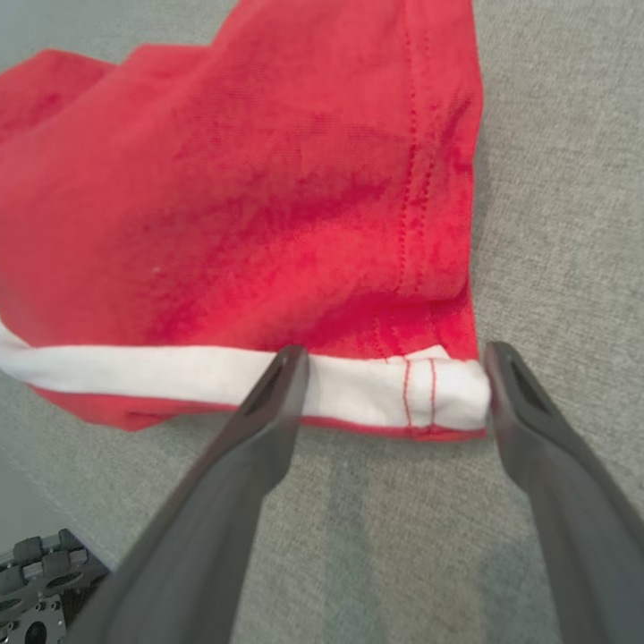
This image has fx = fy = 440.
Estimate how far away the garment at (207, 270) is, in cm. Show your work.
Real size ≈ 8.6 cm
Opposite edges: (207, 45), (207, 410)
Apparent size = 410 - 45 = 365 px
Distance from the camera = focal length * real size / apparent size = 440 * 8.6 / 365 = 10.4 cm
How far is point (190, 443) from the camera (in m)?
0.15
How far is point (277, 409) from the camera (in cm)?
8.6
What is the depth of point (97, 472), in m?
0.16
